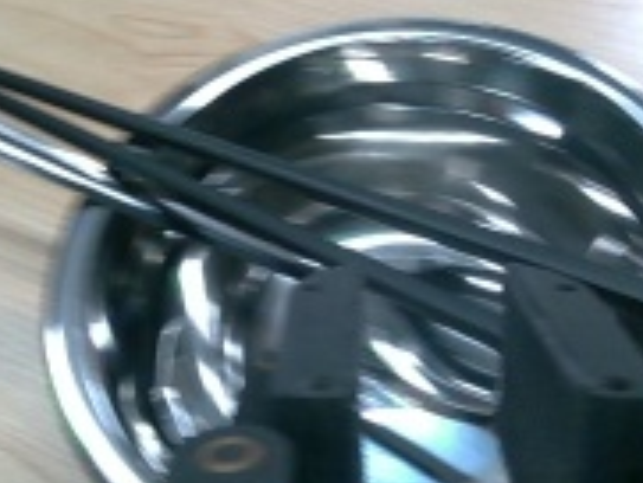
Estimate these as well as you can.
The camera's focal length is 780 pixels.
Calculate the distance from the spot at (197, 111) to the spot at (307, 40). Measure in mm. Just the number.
32
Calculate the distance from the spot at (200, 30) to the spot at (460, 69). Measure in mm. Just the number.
118
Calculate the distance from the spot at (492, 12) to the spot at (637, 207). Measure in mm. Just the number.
121
